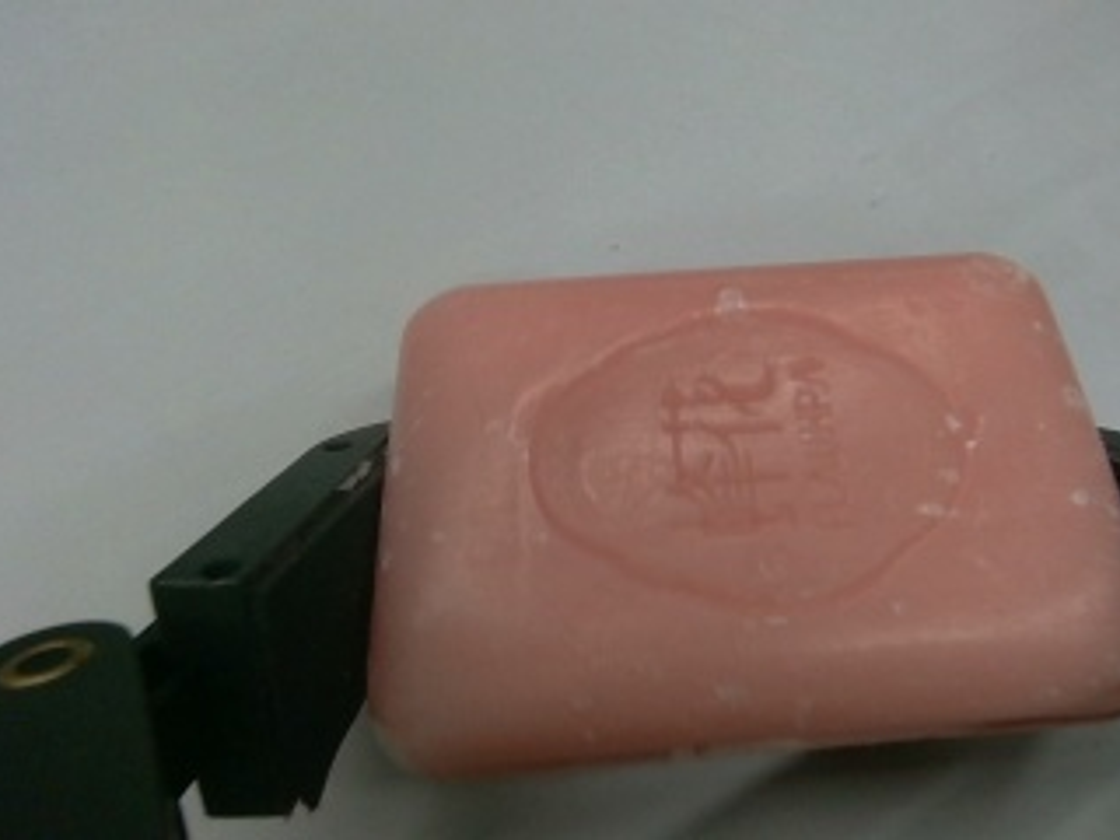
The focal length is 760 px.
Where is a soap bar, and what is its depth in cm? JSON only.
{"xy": [757, 530], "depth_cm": 6.8}
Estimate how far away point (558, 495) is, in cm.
7.0
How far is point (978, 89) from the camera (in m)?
0.141
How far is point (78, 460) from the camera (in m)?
0.108
